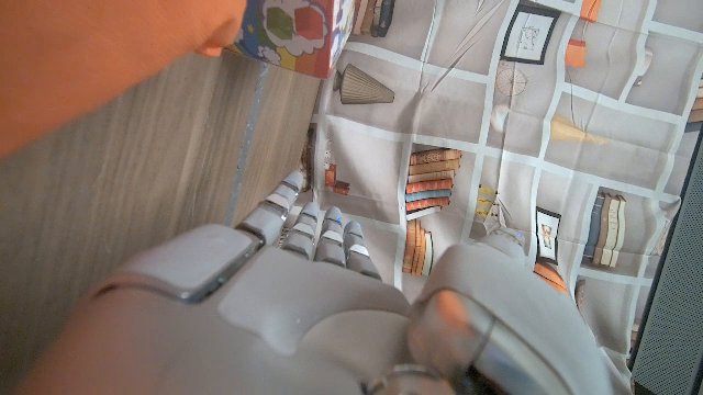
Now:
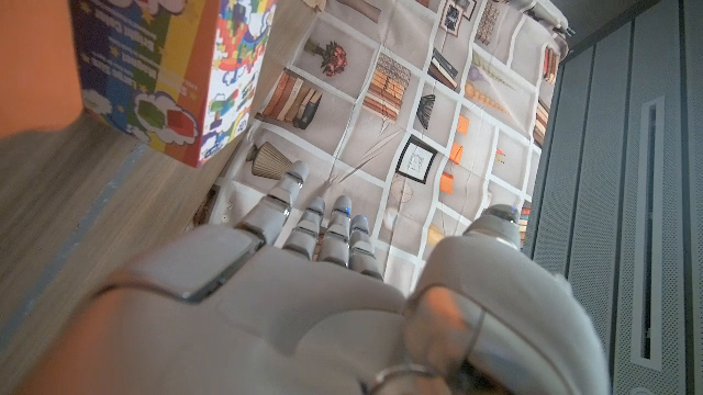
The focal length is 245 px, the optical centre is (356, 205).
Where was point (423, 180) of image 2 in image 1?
[540, 59]
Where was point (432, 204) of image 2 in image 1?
[555, 88]
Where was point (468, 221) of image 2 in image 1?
[611, 99]
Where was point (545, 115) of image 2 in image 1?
out of view
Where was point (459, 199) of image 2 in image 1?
[598, 72]
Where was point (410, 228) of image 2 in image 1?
[526, 126]
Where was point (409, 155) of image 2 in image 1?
[517, 30]
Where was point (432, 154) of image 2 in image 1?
[552, 18]
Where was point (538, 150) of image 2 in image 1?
out of view
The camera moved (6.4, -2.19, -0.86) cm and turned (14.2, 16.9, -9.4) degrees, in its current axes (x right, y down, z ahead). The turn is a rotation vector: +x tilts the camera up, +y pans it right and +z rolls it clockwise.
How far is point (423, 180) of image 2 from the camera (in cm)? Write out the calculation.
Match in image 1: (540, 59)
Lens distortion: small, but non-square pixels can throw off triangulation
Depth by eye ~ 69.6 cm
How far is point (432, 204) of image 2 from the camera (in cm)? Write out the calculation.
Match in image 1: (555, 88)
Lens distortion: small, but non-square pixels can throw off triangulation
Depth by eye ~ 67.7 cm
